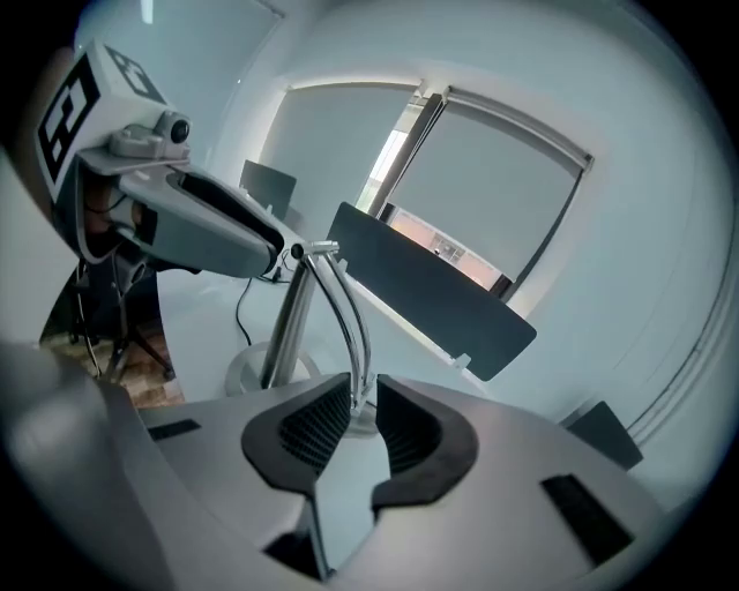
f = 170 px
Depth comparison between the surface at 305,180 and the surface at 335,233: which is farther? The surface at 305,180.
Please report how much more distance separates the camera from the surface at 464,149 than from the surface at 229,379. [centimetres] Roughly 38.2 centimetres.
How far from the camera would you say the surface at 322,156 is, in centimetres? Roughly 87.8 centimetres.
